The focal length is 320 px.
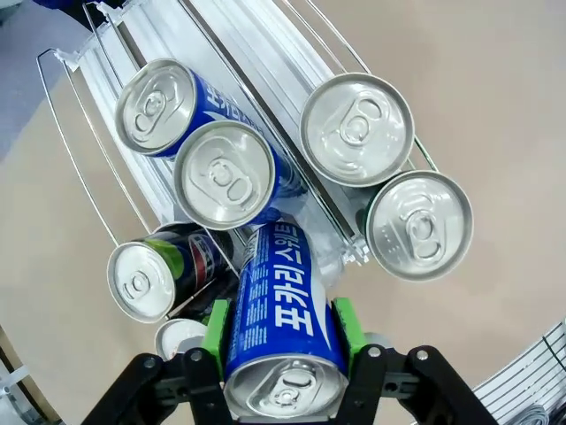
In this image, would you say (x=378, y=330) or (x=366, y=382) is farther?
(x=378, y=330)

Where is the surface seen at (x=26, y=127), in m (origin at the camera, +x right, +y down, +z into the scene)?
(-0.360, -0.123, 0.328)

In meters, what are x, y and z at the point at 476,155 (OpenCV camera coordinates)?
(0.178, -0.056, 0.256)

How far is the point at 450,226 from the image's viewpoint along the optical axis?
0.445 feet

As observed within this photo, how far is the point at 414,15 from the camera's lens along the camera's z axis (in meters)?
0.247

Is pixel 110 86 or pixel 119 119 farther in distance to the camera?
pixel 110 86

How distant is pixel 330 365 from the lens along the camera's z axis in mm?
100

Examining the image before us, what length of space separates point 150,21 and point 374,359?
1.186 feet

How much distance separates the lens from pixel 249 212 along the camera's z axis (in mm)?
140

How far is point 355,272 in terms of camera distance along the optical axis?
286 millimetres

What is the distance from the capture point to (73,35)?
0.975 ft

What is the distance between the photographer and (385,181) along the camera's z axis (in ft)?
0.455

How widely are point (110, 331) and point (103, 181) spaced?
0.604ft

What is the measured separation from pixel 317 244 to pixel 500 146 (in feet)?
0.662

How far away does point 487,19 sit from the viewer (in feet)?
0.770

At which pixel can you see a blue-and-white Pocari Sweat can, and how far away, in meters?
(275, 302), 0.124 meters

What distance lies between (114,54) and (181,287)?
280 mm

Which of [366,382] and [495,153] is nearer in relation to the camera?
[366,382]
